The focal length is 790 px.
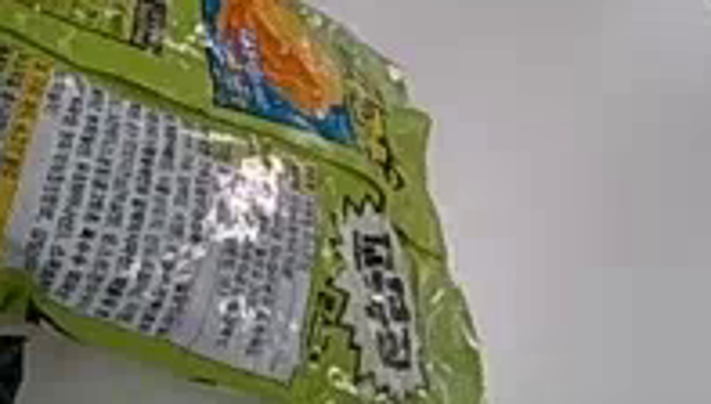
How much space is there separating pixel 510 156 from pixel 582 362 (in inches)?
3.74

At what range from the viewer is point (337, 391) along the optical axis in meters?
0.20

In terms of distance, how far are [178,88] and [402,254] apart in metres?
0.08

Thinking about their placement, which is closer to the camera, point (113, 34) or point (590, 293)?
point (113, 34)

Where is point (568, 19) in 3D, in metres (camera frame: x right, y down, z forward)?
(0.121, -0.105, 0.447)

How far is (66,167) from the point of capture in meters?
0.17

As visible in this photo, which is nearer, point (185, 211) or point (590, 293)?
point (185, 211)

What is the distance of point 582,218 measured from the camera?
34.4cm

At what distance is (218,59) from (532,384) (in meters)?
0.15

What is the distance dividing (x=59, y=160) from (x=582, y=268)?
0.22 m

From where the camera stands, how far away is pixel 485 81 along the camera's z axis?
0.37 m

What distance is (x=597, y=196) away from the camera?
0.36 metres

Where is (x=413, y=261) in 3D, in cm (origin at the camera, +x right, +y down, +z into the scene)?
(1.7, 1.7, 23.7)

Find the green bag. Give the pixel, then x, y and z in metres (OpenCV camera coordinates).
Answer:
[167, 160], at (-0.046, -0.010, 0.191)

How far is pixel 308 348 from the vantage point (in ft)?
0.64

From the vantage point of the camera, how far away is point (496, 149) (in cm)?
34.7

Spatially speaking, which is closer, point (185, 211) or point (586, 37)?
point (185, 211)

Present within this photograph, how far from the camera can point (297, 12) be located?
0.26 m
